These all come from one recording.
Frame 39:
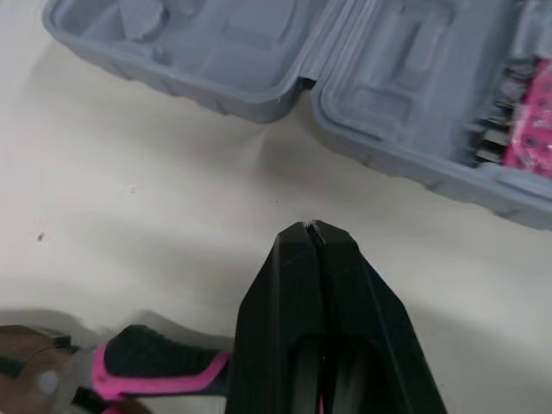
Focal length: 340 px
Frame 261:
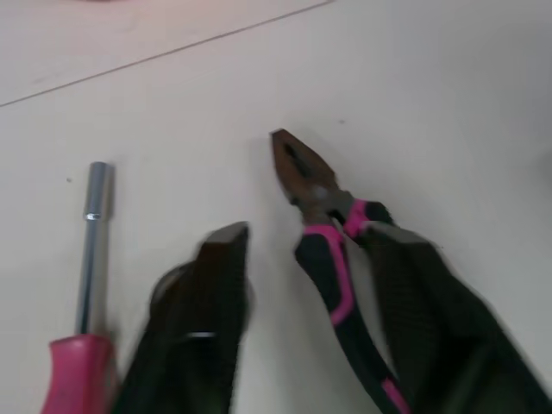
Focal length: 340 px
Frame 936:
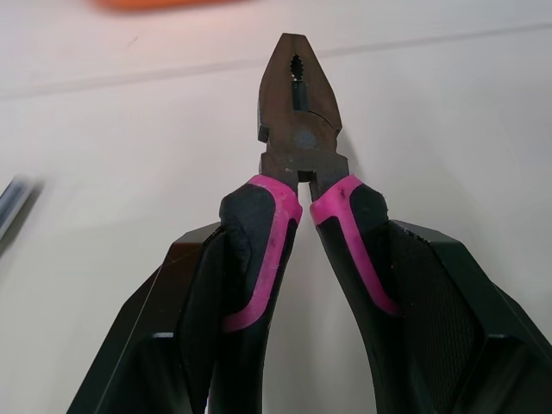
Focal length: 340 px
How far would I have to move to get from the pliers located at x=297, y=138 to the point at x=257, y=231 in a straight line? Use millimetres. approx. 42 mm
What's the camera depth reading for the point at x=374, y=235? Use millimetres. approx. 91 mm
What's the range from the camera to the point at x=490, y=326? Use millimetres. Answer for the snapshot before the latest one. approx. 61 mm
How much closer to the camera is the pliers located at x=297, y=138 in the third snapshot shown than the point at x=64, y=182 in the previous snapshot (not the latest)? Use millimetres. 77 mm
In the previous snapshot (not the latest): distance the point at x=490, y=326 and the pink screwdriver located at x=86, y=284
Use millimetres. approx. 156 mm
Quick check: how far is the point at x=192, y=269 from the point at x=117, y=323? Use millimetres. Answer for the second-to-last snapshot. approx. 110 mm
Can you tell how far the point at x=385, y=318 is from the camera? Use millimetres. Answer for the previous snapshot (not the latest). approx. 84 mm
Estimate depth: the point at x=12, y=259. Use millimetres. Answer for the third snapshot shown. approx. 149 mm
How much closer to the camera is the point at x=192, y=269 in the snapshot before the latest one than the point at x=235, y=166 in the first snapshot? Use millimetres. 79 mm
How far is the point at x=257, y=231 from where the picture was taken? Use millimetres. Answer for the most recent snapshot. approx. 87 mm
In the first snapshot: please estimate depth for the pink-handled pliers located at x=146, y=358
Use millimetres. approx. 109 mm
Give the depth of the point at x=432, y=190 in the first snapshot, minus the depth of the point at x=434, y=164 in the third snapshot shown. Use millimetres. -44 mm
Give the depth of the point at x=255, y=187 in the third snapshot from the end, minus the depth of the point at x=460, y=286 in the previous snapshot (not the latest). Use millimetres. 76 mm
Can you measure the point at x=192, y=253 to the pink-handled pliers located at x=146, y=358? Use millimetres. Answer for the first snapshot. approx. 42 mm
